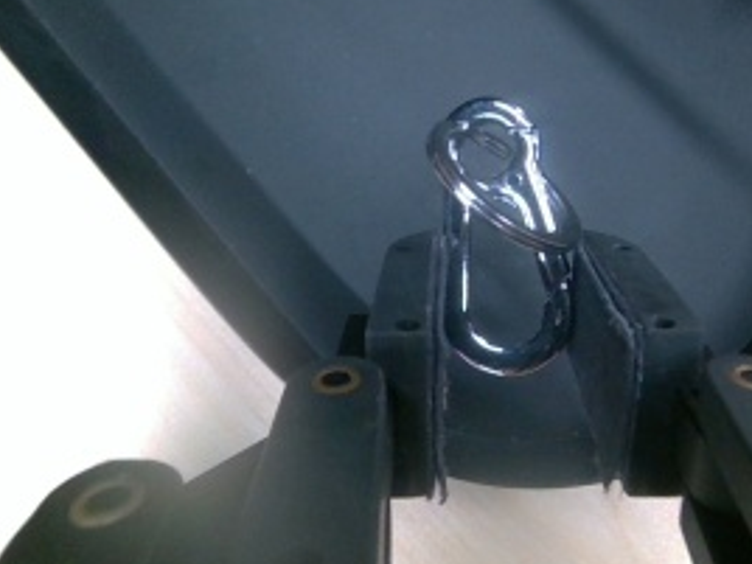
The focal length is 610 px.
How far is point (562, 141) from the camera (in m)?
0.156
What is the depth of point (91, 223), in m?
0.163
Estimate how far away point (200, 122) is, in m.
0.162
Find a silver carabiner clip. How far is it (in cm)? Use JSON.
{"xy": [514, 197], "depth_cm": 10.8}
